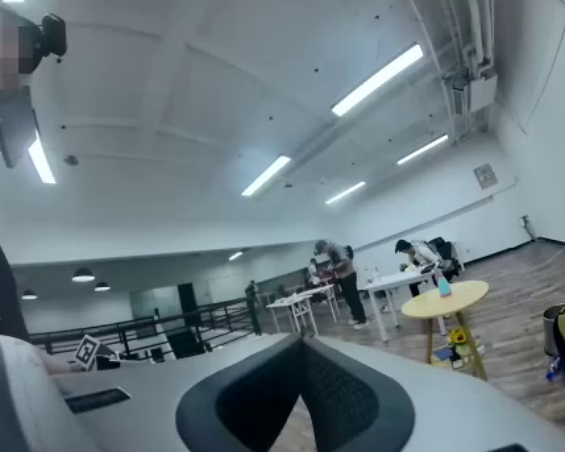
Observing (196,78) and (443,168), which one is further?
(443,168)

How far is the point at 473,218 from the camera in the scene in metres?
4.065

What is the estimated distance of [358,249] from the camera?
6826 millimetres

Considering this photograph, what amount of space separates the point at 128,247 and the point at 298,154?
406.0cm

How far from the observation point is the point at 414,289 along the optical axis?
276.9 centimetres

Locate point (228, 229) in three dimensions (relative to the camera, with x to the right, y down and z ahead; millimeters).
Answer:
(-1379, 100, 5023)

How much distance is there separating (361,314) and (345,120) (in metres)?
3.718

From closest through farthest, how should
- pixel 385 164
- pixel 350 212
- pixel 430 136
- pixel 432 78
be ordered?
pixel 432 78
pixel 430 136
pixel 385 164
pixel 350 212

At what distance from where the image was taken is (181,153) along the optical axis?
3.741 meters

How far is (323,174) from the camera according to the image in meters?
5.475

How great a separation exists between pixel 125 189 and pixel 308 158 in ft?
13.213

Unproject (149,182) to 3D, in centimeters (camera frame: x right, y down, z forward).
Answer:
(-295.1, -95.4, 397.8)

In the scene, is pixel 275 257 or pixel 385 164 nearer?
pixel 385 164

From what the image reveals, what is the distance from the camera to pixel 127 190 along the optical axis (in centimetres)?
364.4

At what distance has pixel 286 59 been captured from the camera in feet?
7.822

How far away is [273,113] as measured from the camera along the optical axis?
3319mm

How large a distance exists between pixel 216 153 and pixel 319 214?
4708 mm

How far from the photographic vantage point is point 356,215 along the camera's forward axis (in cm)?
681.2

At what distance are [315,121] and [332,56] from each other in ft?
4.468

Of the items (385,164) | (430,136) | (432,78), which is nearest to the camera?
(432,78)

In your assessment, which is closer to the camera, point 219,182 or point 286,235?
point 219,182

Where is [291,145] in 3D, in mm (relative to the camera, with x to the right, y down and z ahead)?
(184, -1769, 4191)

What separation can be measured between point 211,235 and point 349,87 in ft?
13.931
